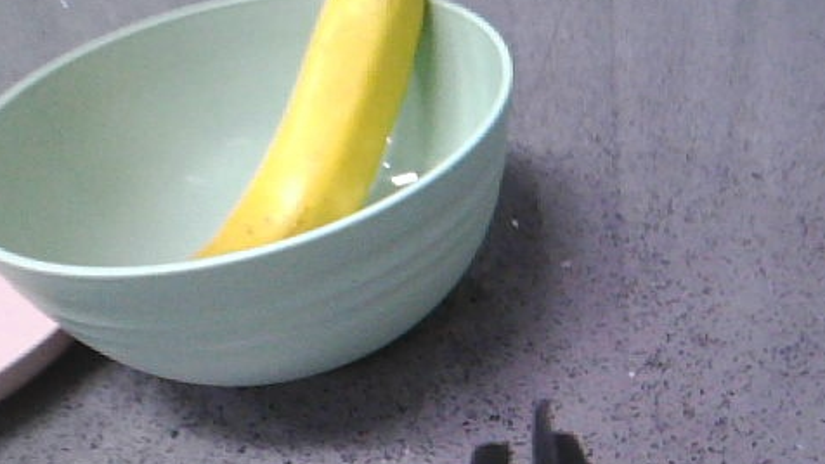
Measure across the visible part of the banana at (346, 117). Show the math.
True span ≈ 4.0 cm
Endpoints: (294, 92), (385, 137)
Apparent span = √((385 - 294)² + (137 - 92)²) = 102 px
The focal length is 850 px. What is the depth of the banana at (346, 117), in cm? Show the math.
Distance from the camera = focal length × true span / apparent span = 850 × 4.0 / 102 = 33.3 cm
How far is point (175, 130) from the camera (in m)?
0.39
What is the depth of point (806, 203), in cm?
38.8
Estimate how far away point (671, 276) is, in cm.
36.0
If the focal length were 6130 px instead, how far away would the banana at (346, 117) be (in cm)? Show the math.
Distance from the camera = focal length × true span / apparent span = 6130 × 4.0 / 102 = 240.4 cm
